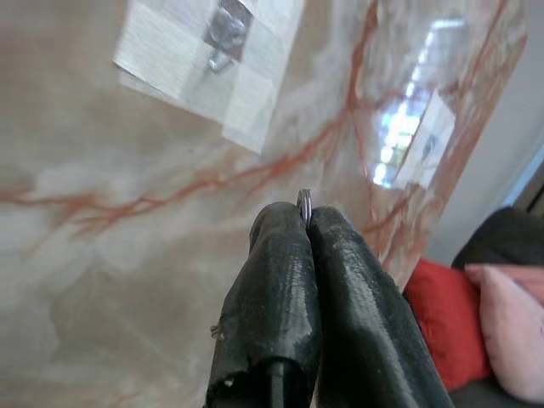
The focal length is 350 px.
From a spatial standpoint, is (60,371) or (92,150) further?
(60,371)

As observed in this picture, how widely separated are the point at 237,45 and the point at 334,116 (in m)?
0.10

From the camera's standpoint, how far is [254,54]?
0.610 feet

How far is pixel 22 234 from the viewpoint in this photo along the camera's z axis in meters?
0.15

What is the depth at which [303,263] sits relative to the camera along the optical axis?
0.210 ft

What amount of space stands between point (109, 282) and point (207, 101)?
0.360 feet

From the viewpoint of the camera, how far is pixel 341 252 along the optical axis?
0.07 m

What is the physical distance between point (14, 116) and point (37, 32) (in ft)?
0.10

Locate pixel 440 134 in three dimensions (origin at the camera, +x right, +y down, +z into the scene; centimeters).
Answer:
(22.0, -8.4, 43.8)

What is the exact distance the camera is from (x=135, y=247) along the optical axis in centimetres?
18.5

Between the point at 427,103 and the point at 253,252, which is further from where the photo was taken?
the point at 427,103

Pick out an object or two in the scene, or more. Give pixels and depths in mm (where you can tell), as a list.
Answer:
- thin metal key ring (305, 198)
- taped hook (227, 29): 170 mm

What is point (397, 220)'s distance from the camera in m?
0.44

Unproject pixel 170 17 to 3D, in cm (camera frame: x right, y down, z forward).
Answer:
(-4.4, -8.1, 15.0)

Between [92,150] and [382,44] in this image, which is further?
[382,44]

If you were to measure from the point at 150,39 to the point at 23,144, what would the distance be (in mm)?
67

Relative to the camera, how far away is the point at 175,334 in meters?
0.23

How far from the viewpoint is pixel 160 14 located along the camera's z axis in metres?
0.15
